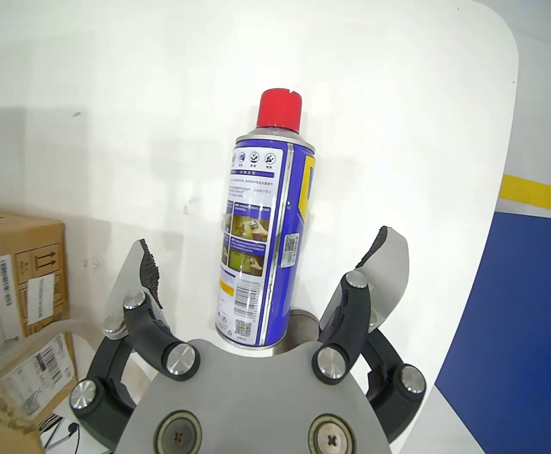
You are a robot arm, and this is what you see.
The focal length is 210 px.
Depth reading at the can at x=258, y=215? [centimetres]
13.9 cm from the camera.

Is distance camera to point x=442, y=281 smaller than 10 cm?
No.

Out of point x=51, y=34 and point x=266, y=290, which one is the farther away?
Farther: point x=51, y=34

